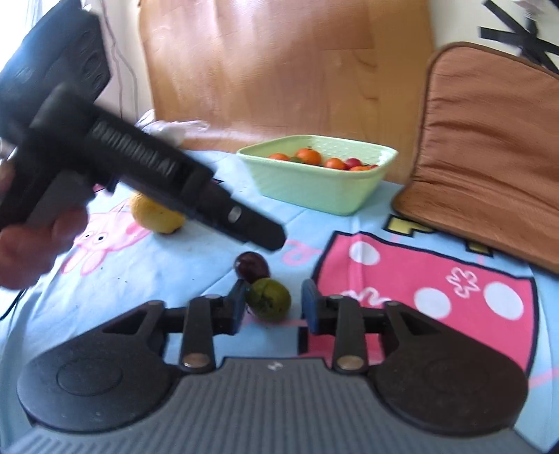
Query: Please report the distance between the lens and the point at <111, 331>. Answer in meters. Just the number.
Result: 0.066
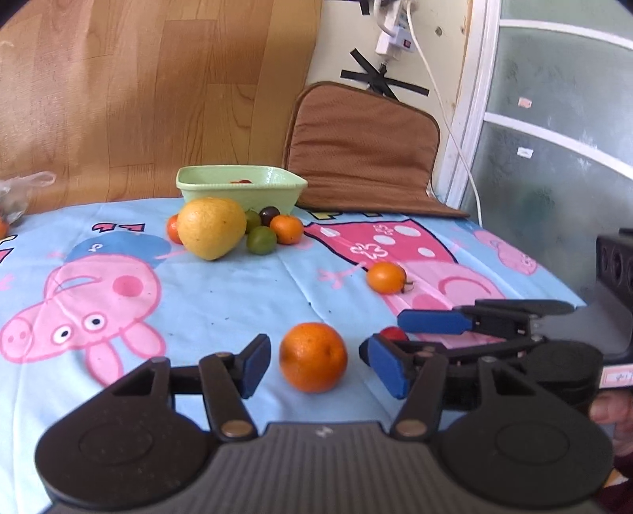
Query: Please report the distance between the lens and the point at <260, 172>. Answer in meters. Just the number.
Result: 0.477
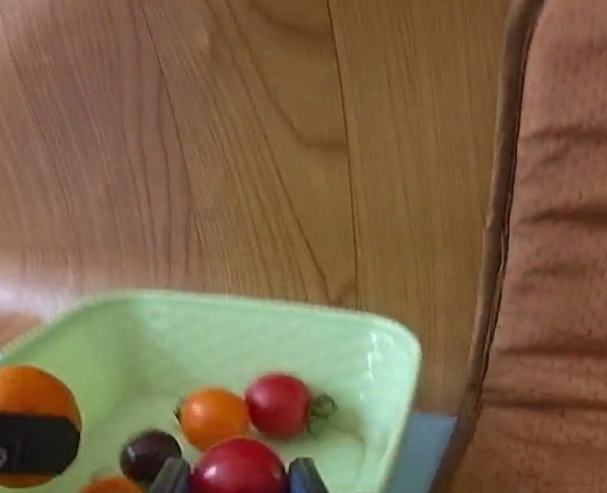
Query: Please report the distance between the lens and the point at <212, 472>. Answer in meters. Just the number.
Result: 0.128
